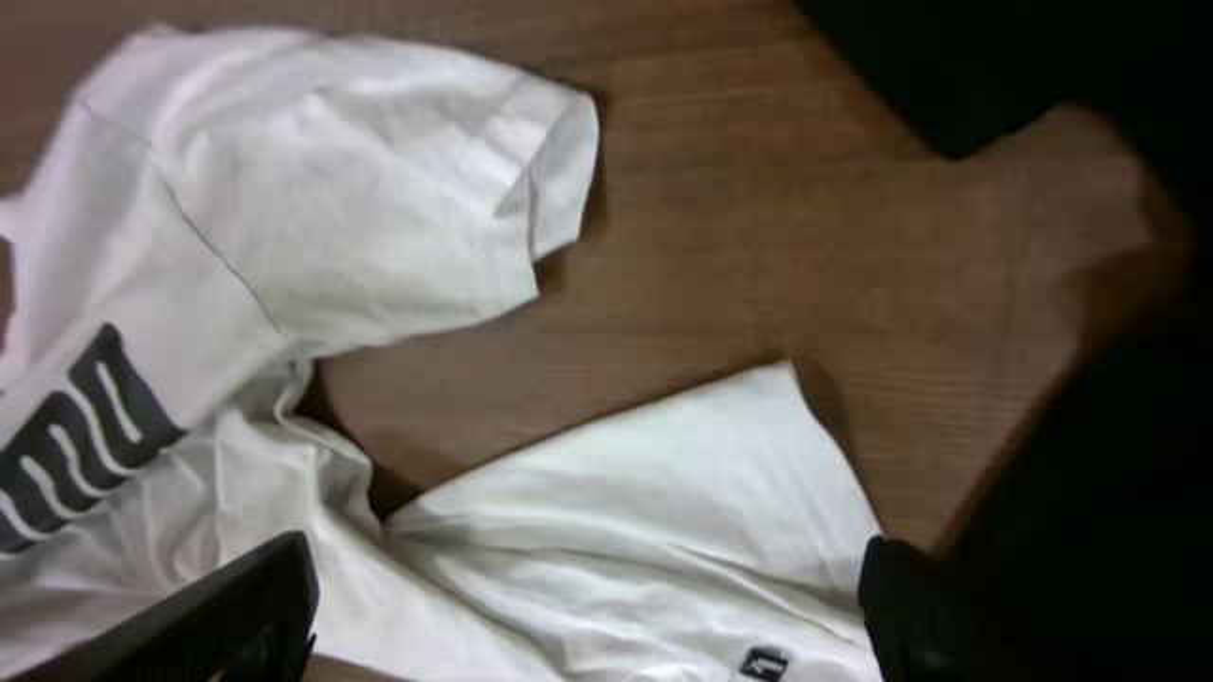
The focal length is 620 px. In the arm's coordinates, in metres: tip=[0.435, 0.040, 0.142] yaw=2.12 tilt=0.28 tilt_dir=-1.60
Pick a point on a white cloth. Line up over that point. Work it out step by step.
White cloth: pixel (641, 550)
Going straight down, the gripper lands at: (697, 325)
Gap right in the picture ≈ -0.019 m
Gap up in the picture ≈ -0.104 m
Picture right, in the arm's axes = (cos(yaw), sin(yaw)) = (cos(2.12), sin(2.12)) = (-0.522, 0.853)
Picture up, in the arm's axes = (-sin(yaw), cos(yaw)) = (-0.853, -0.522)
Move = gap right × picture right + gap up × picture up = -0.019 × (-0.522, 0.853) + (-0.104) × (-0.853, -0.522) = (0.099, 0.038) m
Target = tip + move = (0.435, 0.040) + (0.099, 0.038) = (0.534, 0.078) m
Length of the move = √(0.099² + 0.038²) = 0.106 m
Lined up already (within 0.02 m)? 0.106 ≥ 0.02, so no
